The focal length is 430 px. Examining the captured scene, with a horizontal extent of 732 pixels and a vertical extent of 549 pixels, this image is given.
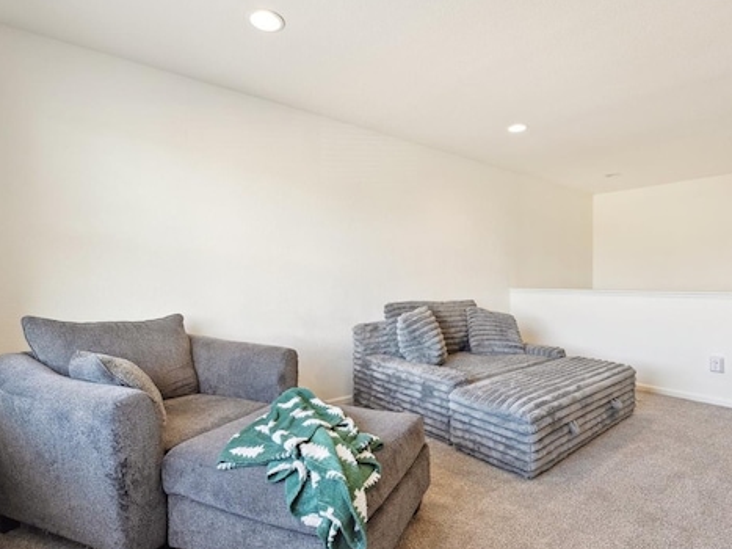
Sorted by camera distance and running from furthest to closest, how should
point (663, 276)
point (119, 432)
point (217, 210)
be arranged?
point (663, 276) → point (217, 210) → point (119, 432)

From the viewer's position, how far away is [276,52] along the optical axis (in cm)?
232

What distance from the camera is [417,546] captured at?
5.24 ft

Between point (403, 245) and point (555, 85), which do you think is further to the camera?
point (403, 245)

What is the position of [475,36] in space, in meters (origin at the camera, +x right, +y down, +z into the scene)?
(0.54, -1.15, 2.07)

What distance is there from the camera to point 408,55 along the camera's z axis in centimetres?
228

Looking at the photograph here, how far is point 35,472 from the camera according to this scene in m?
1.57

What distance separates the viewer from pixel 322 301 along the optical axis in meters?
3.22

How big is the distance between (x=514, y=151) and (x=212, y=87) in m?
2.61

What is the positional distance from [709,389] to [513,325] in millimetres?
1660

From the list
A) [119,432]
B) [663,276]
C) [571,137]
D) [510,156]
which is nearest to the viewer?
[119,432]

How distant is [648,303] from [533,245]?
1464 mm

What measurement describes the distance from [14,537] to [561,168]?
4.86m

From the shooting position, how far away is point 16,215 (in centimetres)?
221

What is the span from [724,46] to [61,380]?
3246mm

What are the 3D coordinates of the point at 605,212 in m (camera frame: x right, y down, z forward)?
(3.22, -0.83, 5.55)

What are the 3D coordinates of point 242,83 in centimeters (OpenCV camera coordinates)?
(-75, -118, 272)

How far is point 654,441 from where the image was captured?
8.33ft

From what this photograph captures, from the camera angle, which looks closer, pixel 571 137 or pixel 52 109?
pixel 52 109

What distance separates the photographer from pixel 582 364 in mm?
2963

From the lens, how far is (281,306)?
3023mm

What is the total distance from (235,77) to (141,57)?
49 cm
